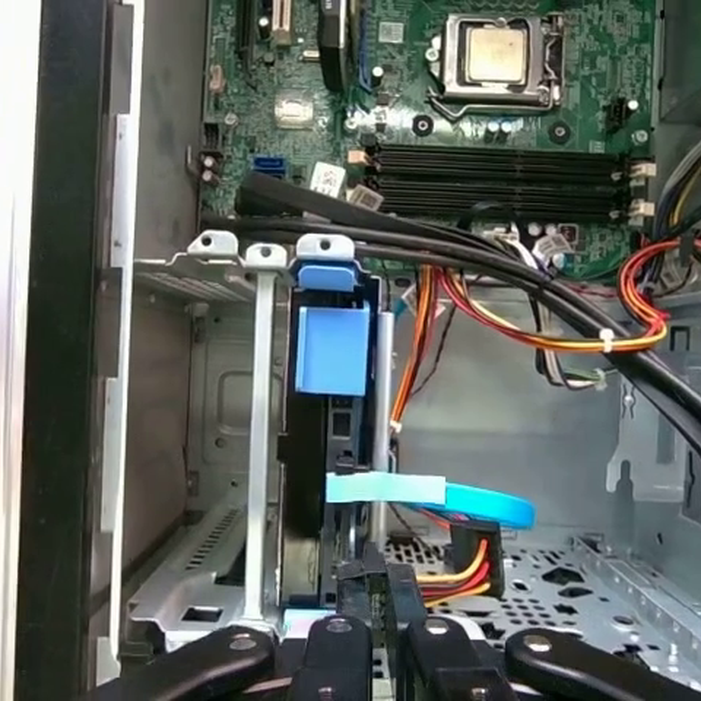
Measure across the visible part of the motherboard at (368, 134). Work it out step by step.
True span ≈ 24.2 cm
Endpoints: (205, 132), (651, 140)
Apparent span = √((651 - 205)² + (140 - 132)²) = 446 px
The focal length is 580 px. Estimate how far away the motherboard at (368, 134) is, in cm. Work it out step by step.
Depth = focal length × true span / apparent span = 580 × 24.2 / 446 = 31.5 cm
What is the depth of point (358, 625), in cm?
11.4
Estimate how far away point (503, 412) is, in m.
0.330
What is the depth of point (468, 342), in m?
0.332
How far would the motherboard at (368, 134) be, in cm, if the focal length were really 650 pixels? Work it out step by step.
Depth = focal length × true span / apparent span = 650 × 24.2 / 446 = 35.3 cm
